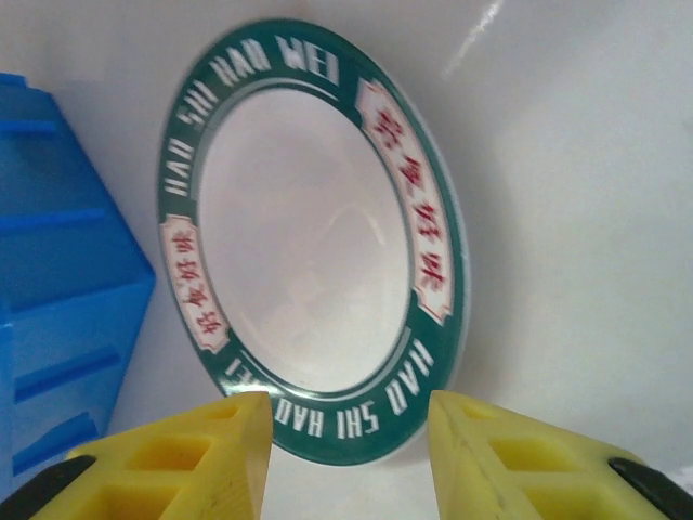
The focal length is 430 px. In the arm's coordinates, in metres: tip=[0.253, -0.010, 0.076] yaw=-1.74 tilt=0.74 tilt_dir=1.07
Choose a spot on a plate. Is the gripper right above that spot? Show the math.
Plate: pixel (315, 239)
Where the gripper would land: (449, 345)
Gap right in the picture ≈ -0.067 m
Gap up in the picture ≈ 0.022 m
Picture right, in the arm's axes = (cos(yaw), sin(yaw)) = (cos(-1.74), sin(-1.74)) = (-0.168, -0.986)
Picture up, in the arm's axes = (-sin(yaw), cos(yaw)) = (0.986, -0.168)
Move = gap right × picture right + gap up × picture up = -0.067 × (-0.168, -0.986) + 0.022 × (0.986, -0.168) = (0.033, 0.062) m
Target = tip + move = (0.253, -0.010) + (0.033, 0.062) = (0.286, 0.052) m
Length of the move = √(0.033² + 0.062²) = 0.070 m
Lined up (within 0.02 m)? 0.070 ≥ 0.02, so no
